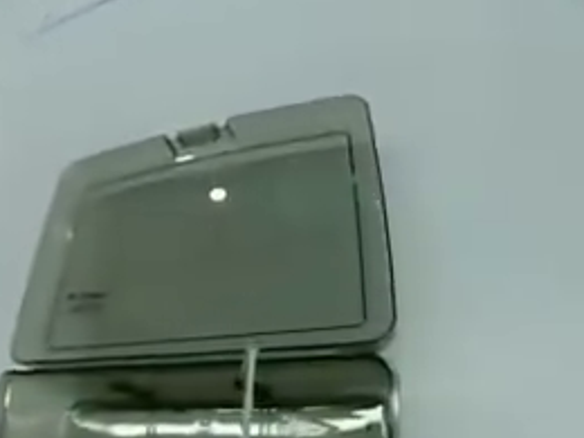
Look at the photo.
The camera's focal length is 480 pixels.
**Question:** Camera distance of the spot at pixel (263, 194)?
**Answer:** It's 20.5 cm away.

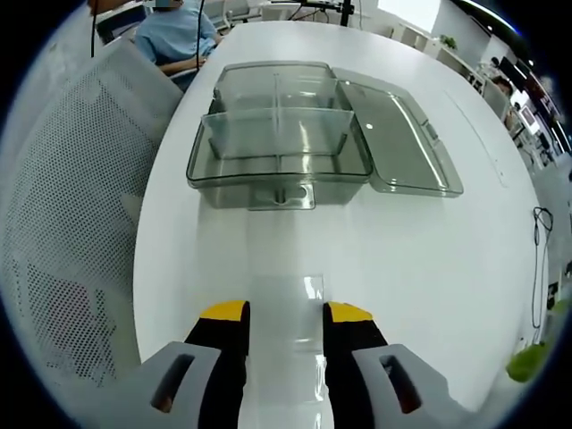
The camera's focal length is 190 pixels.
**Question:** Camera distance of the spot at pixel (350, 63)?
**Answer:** It's 24.9 cm away.

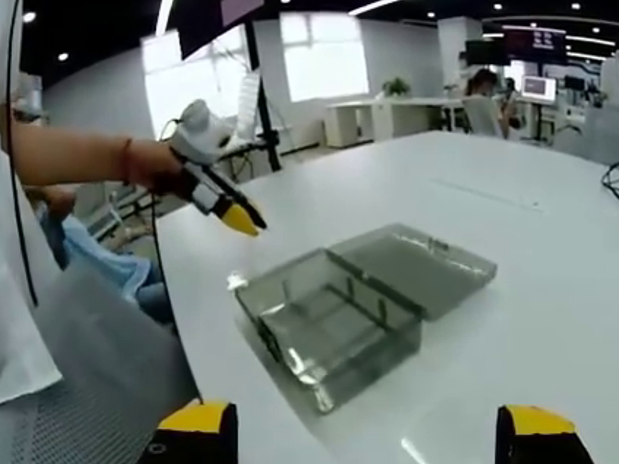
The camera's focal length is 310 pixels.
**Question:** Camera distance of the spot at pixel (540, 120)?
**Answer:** It's 220.1 cm away.

